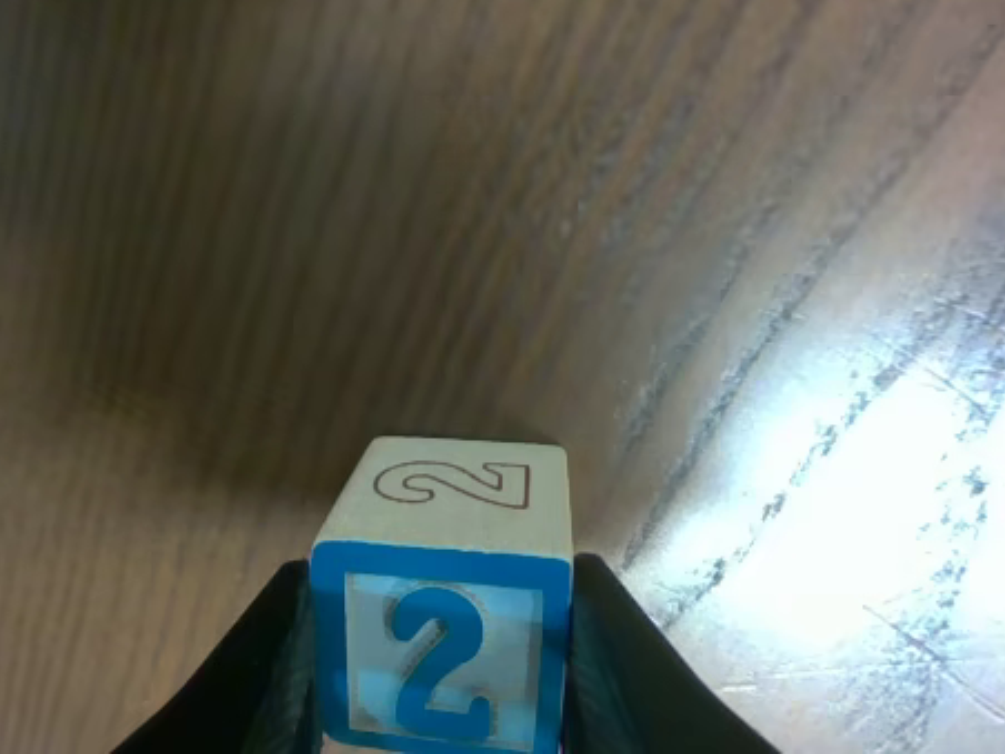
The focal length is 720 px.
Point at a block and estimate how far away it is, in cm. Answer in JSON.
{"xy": [443, 552], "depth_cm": 7.7}
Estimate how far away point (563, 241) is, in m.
0.098
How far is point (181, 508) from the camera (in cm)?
12.3
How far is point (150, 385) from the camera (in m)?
0.117
